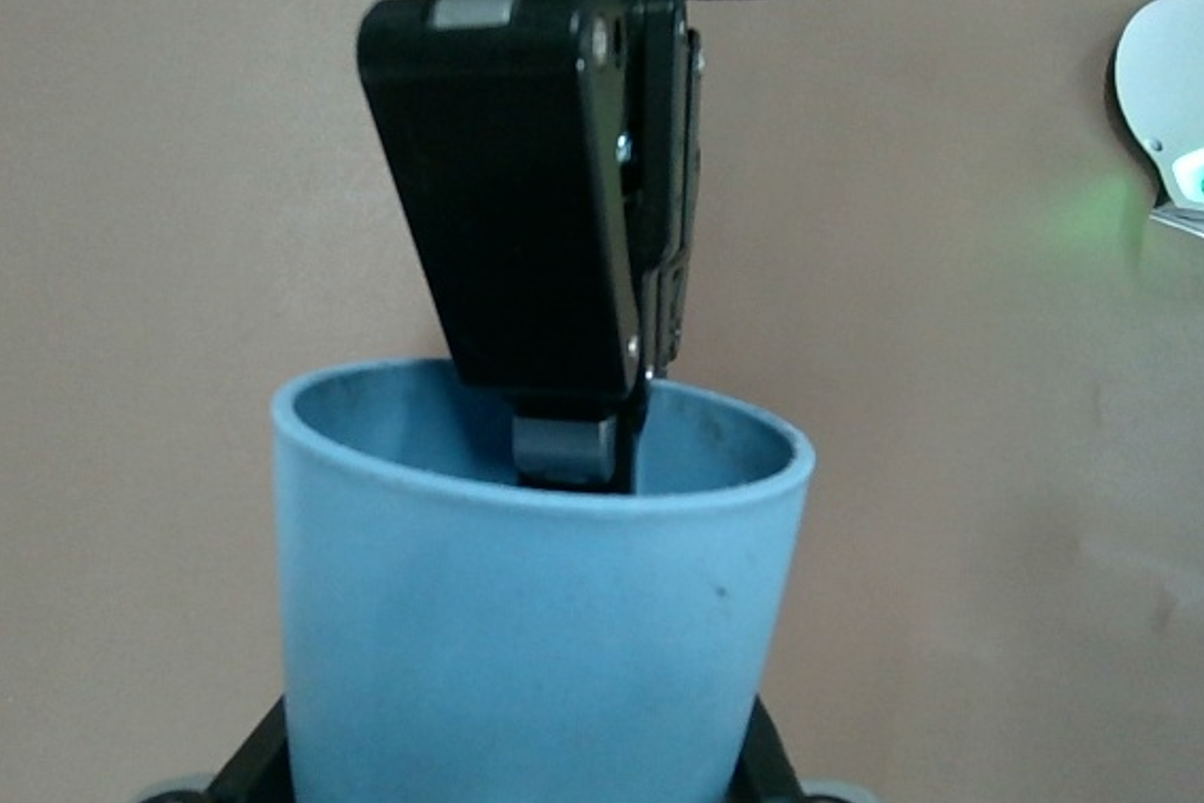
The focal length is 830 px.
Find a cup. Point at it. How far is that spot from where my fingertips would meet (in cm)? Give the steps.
Where the fingertips would meet: at (519, 751), depth ≈ 16.4 cm
Cup: at (525, 665), depth ≈ 9.6 cm
Forward = object depth − fingertip depth = 9.6 − 16.4 = -6.8 cm
Right of the fingertips ≈ 0.5 cm
Down from the fingertips ≈ -3.6 cm
Distance = √(forward² + right² + down²) = √((-6.8)² + 0.5² + (-3.6)²) = 7.7 cm
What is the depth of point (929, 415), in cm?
53.5
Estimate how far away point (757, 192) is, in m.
0.53
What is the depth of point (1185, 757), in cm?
54.5
